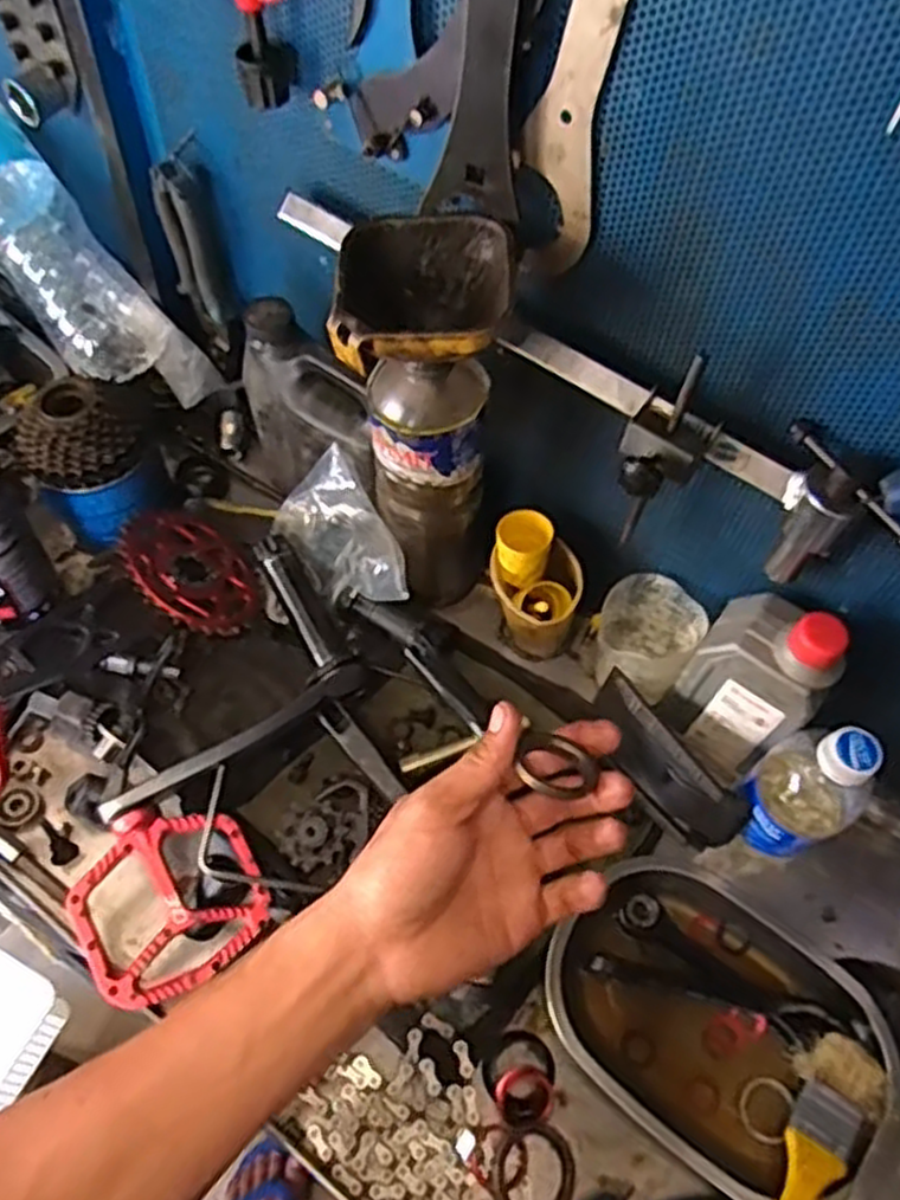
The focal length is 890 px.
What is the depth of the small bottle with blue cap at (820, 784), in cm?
57.6
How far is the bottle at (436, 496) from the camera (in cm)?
63.0
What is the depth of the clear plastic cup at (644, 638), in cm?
65.7
